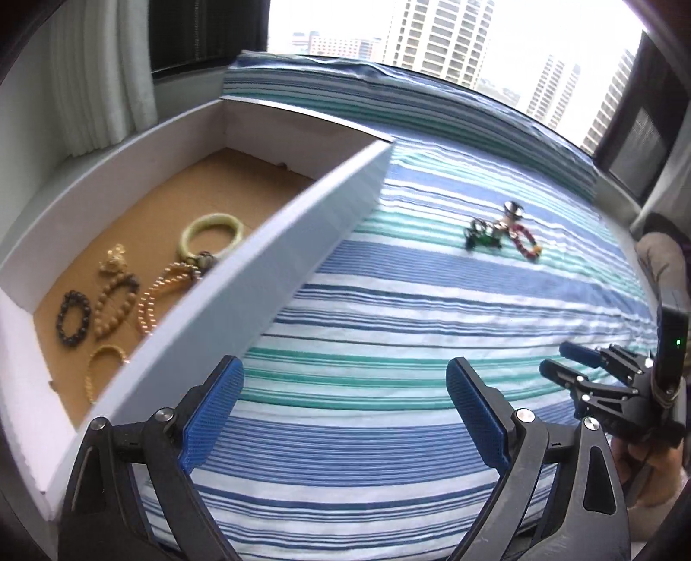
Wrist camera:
deeper object, the spot at pixel [406, 92] vs the spot at pixel [372, 462] ... spot at pixel [406, 92]
far object the spot at pixel [276, 190] vs the spot at pixel [301, 71] ... spot at pixel [301, 71]
real distance the spot at pixel [372, 462] to the spot at pixel [387, 196] (mm) ... 329
estimated depth of the spot at pixel [387, 196] (mm) ... 363
which farther the spot at pixel [521, 289] vs the spot at pixel [162, 334] ... spot at pixel [521, 289]
